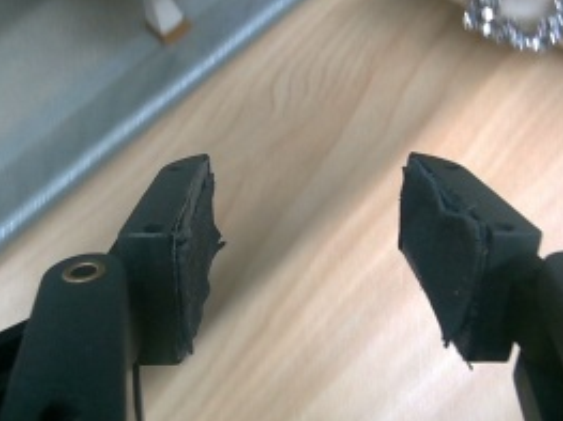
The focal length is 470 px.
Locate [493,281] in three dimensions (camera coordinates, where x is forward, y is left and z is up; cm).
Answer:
(8.0, -3.6, -1.2)

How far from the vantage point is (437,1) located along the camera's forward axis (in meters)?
0.22

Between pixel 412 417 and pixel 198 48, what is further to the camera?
pixel 198 48

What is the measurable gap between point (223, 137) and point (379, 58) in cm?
8.2

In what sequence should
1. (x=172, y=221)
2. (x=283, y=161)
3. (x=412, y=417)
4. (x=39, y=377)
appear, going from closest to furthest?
(x=39, y=377), (x=172, y=221), (x=412, y=417), (x=283, y=161)

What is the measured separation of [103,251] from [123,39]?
100 mm

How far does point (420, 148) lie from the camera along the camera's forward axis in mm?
205

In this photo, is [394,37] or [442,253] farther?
[394,37]

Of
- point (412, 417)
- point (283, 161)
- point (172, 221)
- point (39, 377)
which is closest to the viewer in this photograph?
point (39, 377)

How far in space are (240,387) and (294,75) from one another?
0.452 ft

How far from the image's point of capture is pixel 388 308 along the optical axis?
0.625 ft

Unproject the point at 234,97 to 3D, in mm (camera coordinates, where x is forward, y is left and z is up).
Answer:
(212, 22, 52)

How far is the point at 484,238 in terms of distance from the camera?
0.261 feet

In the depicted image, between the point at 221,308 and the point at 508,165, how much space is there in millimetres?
138

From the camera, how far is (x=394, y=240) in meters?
0.20

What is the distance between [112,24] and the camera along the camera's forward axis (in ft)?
0.71

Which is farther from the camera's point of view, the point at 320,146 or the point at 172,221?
the point at 320,146

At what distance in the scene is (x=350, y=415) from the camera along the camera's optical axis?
18.2cm

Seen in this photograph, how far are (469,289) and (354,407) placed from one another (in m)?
0.12

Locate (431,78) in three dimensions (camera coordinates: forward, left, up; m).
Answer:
(0.213, -0.069, 0.061)

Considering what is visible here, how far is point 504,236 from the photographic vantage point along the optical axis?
77mm

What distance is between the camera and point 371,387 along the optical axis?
184 millimetres

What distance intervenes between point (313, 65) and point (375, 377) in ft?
0.46
